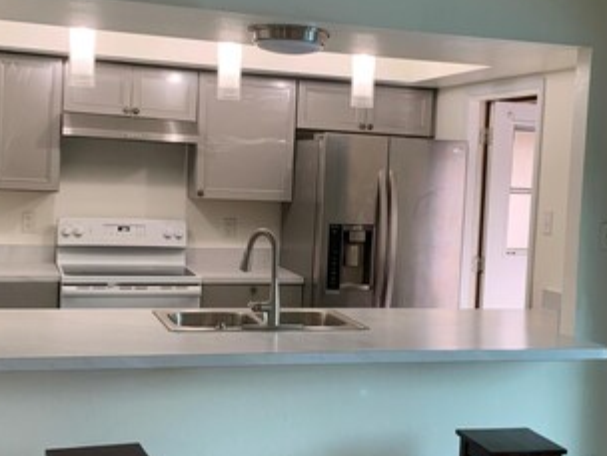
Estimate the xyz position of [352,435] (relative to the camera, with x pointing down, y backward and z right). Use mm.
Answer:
(755, -3497, 180)

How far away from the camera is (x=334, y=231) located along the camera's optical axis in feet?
16.8

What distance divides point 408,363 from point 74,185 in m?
2.83

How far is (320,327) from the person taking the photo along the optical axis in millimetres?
3654

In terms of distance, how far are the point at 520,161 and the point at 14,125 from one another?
2.71 metres

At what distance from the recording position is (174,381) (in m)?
3.29

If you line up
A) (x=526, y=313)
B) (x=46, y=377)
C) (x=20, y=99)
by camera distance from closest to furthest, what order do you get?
1. (x=46, y=377)
2. (x=526, y=313)
3. (x=20, y=99)

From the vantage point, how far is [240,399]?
11.0ft

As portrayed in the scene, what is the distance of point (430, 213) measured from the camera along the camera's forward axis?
5175 mm

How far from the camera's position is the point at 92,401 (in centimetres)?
321

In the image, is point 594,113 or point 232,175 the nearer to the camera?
point 594,113

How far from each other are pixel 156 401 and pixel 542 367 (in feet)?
4.83

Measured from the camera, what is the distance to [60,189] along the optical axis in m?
5.48

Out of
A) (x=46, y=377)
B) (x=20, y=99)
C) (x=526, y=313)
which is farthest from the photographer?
(x=20, y=99)

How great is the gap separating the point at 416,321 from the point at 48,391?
145 centimetres

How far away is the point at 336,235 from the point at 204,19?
2084mm

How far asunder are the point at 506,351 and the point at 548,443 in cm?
34

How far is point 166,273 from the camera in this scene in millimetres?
5368

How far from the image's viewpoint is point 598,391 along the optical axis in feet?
12.3

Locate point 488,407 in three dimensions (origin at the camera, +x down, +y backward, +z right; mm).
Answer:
(682, -3628, 705)

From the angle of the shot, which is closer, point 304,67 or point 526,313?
point 526,313

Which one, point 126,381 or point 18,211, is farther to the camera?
point 18,211

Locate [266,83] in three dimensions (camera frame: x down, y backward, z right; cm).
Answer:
(-81, -541, -20)
